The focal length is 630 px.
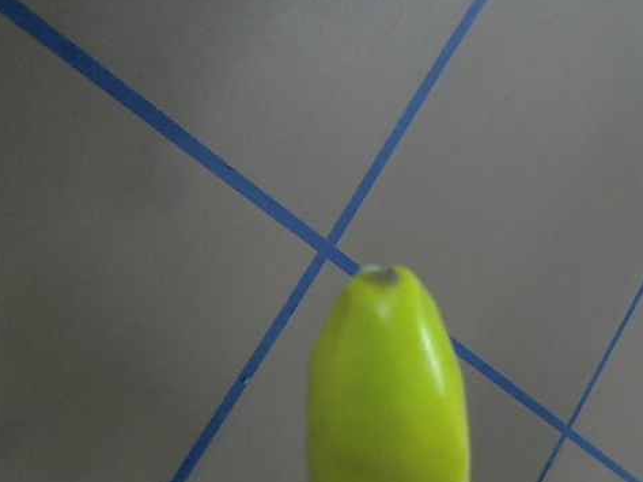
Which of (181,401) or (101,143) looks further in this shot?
(181,401)

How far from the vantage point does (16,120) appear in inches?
12.46

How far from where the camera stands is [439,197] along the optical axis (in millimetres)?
488

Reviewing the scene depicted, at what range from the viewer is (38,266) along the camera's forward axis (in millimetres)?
340

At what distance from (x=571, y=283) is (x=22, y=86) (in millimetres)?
506

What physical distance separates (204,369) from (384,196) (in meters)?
0.173

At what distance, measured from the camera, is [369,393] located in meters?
0.148

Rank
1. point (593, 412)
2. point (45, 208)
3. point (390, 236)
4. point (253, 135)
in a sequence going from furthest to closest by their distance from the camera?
point (593, 412), point (390, 236), point (253, 135), point (45, 208)

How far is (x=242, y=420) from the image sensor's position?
0.437 metres

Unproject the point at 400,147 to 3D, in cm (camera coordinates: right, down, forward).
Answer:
(5.7, -6.8, 45.4)

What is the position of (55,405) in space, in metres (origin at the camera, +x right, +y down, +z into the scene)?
(-0.149, 0.092, 0.363)

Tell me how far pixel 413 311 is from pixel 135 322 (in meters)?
0.261

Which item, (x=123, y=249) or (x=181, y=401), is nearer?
(x=123, y=249)

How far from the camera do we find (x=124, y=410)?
38.8cm

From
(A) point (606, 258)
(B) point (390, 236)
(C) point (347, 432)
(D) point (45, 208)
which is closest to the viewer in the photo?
(C) point (347, 432)

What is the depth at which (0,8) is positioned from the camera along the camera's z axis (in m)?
0.300

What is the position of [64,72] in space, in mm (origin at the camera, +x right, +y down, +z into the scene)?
(-131, -86, 323)

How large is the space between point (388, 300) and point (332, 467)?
42mm

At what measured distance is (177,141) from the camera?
363mm

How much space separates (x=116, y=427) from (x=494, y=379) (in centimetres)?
34.2

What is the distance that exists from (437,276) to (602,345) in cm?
27.8

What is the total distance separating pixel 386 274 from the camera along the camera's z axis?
16.1cm

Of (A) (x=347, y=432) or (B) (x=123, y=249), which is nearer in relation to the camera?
(A) (x=347, y=432)
